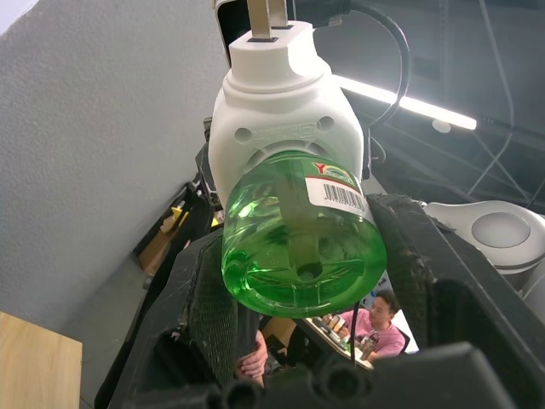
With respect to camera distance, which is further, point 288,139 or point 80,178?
point 80,178

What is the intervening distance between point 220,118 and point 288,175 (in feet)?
0.109

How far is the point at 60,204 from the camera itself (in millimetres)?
604

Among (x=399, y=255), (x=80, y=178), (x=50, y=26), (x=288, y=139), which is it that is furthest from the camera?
(x=80, y=178)

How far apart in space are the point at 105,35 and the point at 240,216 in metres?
0.547

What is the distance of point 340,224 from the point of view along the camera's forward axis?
78mm

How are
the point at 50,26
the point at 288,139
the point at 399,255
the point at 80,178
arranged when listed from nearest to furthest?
the point at 399,255 → the point at 288,139 → the point at 50,26 → the point at 80,178

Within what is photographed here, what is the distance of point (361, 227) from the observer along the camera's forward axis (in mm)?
80

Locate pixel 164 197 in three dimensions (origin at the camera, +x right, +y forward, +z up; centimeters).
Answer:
(-27.3, 84.0, 1.3)

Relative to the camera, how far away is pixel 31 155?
0.515 metres

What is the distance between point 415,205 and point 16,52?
21.25 inches

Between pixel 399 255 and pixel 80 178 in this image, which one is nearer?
pixel 399 255

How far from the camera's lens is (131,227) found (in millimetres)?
810

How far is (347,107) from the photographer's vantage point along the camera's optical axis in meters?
0.109

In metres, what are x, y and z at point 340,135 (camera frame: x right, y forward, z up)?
(0.021, 0.107, 0.022)

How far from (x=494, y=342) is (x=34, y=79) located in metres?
0.582

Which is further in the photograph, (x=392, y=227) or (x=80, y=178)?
(x=80, y=178)

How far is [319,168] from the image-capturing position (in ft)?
0.293

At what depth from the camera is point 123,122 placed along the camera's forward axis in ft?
2.007

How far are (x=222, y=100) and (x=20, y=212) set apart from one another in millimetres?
606

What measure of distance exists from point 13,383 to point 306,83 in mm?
420

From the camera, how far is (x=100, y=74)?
53.0 cm

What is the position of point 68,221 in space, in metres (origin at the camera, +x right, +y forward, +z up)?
(-0.398, 0.643, -0.038)
